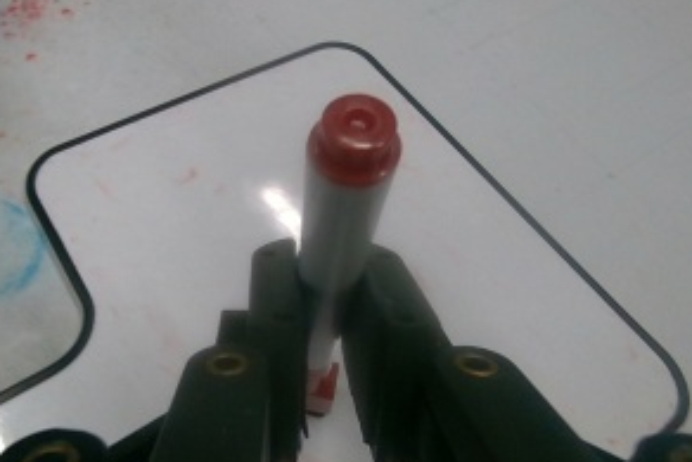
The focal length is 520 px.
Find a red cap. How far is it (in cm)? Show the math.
Pixel: (354, 143)
Endpoints: (309, 140), (399, 140)
Apparent span = 399 - 309 = 90 px
Actual span ≈ 1.2 cm
Depth = focal length * actual span / apparent span = 520 * 1.2 / 90 = 6.9 cm
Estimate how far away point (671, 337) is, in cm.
18.7
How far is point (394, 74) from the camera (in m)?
0.238
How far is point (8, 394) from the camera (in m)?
0.155
